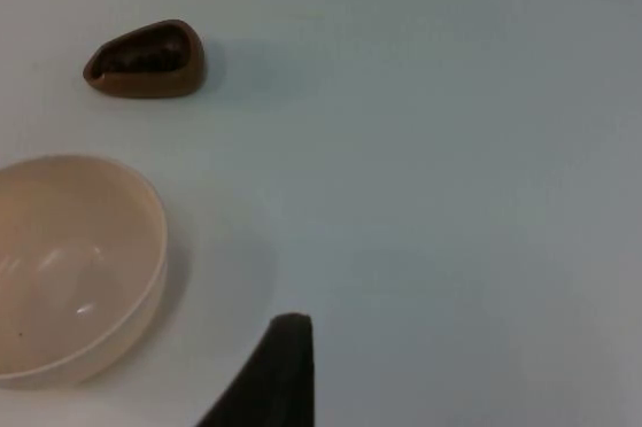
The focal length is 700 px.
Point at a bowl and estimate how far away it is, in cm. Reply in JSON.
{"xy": [62, 266], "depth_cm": 46.1}
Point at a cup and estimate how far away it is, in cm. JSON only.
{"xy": [145, 60], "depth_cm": 56.7}
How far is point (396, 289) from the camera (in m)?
0.440
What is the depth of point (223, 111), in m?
0.551
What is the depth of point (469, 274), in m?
0.446
